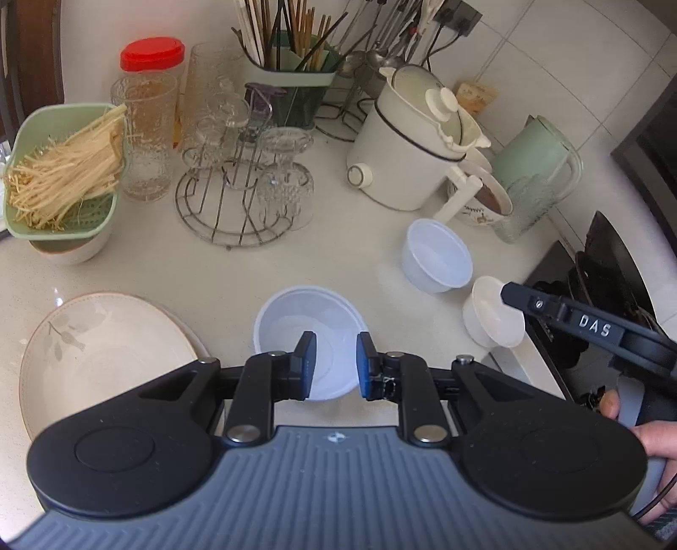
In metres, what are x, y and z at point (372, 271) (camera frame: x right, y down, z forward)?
(0.047, 0.008, 0.437)

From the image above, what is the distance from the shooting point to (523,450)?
0.048 m

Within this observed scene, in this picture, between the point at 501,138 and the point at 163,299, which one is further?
the point at 501,138

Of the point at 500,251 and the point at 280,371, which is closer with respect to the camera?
the point at 280,371

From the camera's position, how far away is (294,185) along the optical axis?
345 mm

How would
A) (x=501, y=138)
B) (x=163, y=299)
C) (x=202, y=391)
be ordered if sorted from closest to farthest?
(x=202, y=391) → (x=163, y=299) → (x=501, y=138)

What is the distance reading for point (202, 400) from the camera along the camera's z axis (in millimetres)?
72

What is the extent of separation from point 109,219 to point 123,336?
0.364 feet

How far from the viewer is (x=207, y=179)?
41.1cm

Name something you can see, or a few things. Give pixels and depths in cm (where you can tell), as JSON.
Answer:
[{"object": "pale plastic bowl", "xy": [311, 312], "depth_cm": 35.8}, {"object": "white bowl", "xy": [491, 314], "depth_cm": 47.9}, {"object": "wire rack", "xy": [244, 203]}, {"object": "leaf-patterned plate", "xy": [97, 351], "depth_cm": 23.5}]

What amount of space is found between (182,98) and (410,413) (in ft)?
1.487

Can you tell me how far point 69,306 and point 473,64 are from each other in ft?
3.623

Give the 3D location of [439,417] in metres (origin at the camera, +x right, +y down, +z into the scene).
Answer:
(0.023, 0.035, 0.065)

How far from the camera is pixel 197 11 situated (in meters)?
0.317

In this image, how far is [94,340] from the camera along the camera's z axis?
0.234m

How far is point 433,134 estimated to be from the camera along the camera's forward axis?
400 millimetres

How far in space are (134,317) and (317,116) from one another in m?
0.528

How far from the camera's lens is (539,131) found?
58.8 cm
